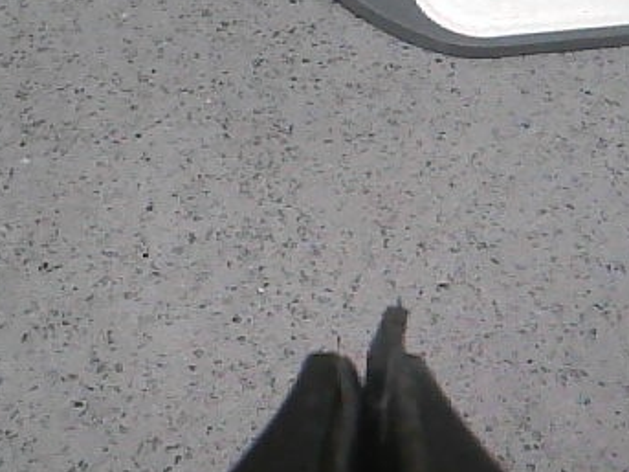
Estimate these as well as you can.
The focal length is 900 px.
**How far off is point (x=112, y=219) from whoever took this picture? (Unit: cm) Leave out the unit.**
32.8

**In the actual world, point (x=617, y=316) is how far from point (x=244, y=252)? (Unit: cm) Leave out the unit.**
13.4

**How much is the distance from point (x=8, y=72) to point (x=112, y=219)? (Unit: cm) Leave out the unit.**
8.3

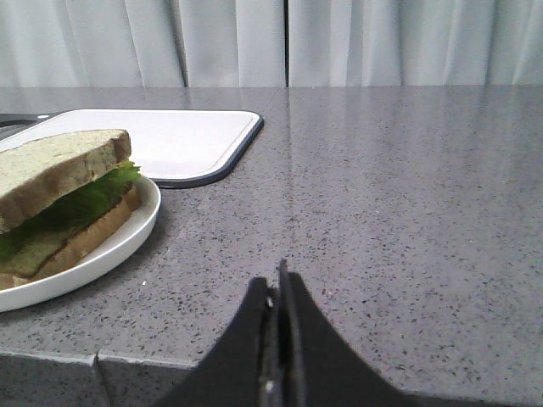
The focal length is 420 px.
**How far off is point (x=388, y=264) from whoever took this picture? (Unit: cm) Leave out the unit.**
27.1

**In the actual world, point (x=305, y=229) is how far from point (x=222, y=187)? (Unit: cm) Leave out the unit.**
10.6

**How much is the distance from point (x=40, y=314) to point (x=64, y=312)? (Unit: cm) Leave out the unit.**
1.3

